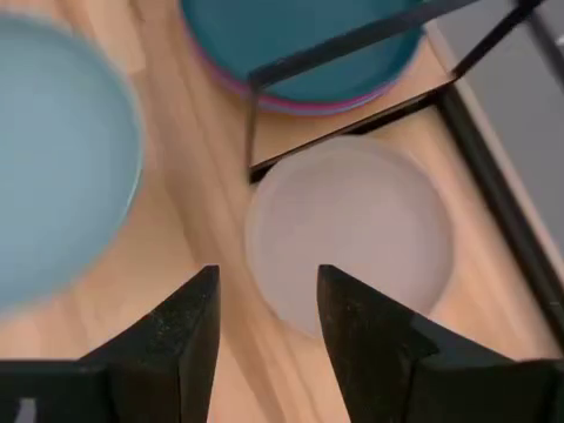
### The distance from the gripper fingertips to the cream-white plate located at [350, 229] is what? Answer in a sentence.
From the end effector fingertips to the cream-white plate located at [350, 229] it is 26.1 centimetres.

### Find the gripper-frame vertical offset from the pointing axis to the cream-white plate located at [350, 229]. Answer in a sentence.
The up/down offset of the cream-white plate located at [350, 229] from the tool axis, in the gripper's own frame, is 8.2 centimetres down.

